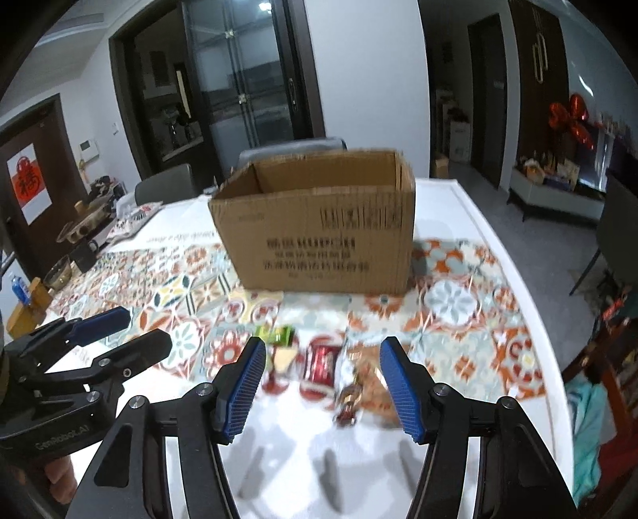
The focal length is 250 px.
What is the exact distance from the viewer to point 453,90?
7.839 ft

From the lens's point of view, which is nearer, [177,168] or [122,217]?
[122,217]

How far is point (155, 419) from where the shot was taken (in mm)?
60

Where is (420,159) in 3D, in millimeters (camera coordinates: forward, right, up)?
(1215, 555, 661)

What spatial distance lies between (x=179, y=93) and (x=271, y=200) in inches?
140.49

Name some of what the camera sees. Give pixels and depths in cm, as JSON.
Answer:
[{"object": "red packet", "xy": [321, 362], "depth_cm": 23.5}]

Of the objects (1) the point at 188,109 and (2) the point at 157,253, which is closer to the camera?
(2) the point at 157,253

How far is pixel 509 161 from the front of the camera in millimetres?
1729

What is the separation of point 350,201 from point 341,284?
0.388ft

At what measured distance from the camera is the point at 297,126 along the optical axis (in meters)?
1.28

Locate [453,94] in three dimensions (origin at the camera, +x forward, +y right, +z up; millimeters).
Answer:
(2517, 1934, 2662)

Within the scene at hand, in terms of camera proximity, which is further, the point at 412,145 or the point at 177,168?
the point at 412,145

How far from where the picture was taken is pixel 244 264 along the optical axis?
313 millimetres

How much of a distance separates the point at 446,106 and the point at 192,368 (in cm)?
386.3

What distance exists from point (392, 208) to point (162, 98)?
302.3 cm

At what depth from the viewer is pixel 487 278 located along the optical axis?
30.4cm

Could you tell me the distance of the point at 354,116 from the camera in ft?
3.67

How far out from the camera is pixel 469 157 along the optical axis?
2.71m
